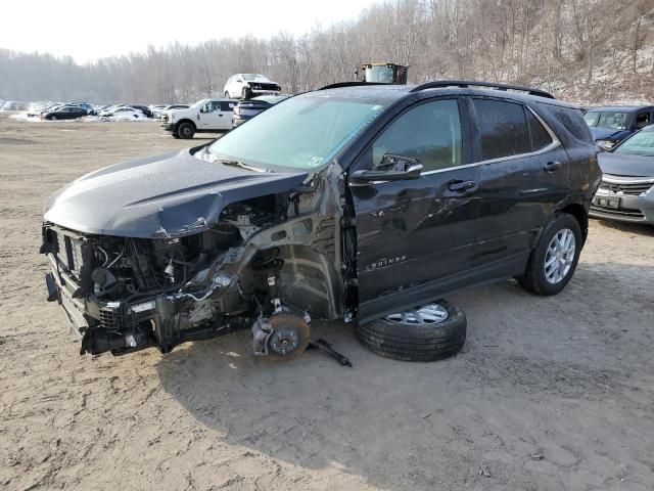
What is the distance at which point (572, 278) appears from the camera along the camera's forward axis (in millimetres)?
5668

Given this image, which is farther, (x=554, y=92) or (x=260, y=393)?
(x=554, y=92)

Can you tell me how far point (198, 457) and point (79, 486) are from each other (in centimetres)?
58

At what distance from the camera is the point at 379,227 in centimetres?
356

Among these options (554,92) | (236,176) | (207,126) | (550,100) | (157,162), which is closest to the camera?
(236,176)

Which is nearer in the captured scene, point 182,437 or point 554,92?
point 182,437

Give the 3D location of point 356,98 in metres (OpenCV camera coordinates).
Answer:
(0.23, -1.14, 4.07)

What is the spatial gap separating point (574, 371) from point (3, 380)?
389 cm

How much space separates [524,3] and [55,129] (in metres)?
49.6

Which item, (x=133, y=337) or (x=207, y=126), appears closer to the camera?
(x=133, y=337)

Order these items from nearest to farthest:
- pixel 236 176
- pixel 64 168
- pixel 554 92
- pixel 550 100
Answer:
pixel 236 176
pixel 550 100
pixel 64 168
pixel 554 92

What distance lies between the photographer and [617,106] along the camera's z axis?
46.8 feet

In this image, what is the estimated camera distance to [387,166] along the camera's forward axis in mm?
3447

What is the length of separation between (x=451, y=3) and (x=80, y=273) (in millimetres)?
80186

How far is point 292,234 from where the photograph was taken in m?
3.32

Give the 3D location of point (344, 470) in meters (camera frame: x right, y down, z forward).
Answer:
(0.09, 1.16, 2.70)

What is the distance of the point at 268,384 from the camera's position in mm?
3438

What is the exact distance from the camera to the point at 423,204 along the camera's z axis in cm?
376

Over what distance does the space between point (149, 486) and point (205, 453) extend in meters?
0.33

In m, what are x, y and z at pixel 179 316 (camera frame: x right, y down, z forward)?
(-0.89, 0.43, 3.14)

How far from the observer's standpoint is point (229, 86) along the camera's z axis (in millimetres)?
36594

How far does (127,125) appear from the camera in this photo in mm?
37656

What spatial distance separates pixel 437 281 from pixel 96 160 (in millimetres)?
13689
